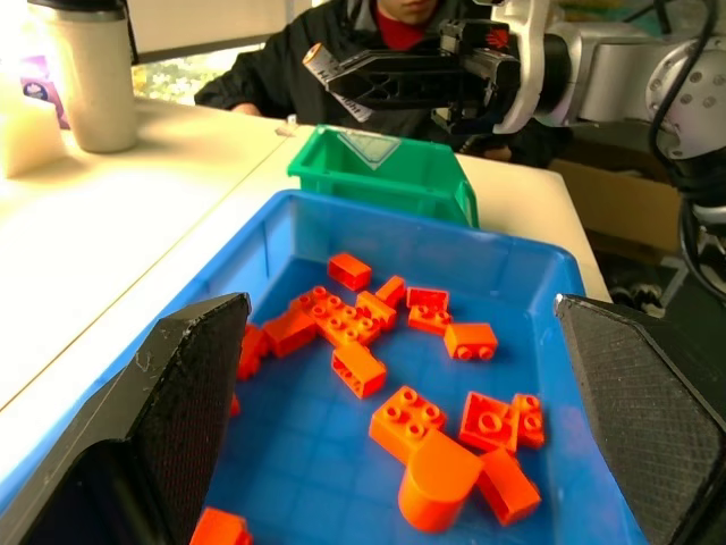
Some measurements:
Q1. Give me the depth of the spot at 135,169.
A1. Around 504 millimeters.

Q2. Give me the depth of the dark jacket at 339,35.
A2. Around 890 millimeters.

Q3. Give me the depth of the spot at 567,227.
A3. Around 516 millimeters.

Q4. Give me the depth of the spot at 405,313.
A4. Around 334 millimeters.

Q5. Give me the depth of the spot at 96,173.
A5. Around 483 millimeters.

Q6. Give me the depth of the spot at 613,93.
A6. Around 268 millimeters.

